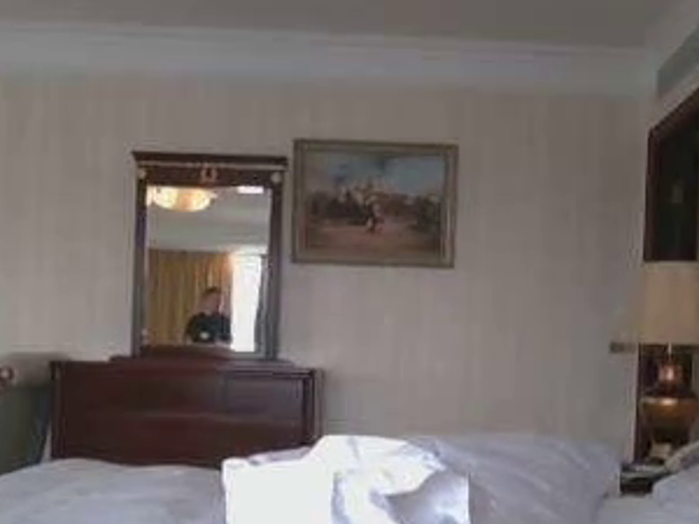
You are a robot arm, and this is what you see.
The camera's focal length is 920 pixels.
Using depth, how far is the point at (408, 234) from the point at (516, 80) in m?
0.92
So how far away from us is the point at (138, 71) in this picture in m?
4.69
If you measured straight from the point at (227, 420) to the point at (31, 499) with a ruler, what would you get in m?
2.09
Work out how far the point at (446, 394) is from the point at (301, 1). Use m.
1.92
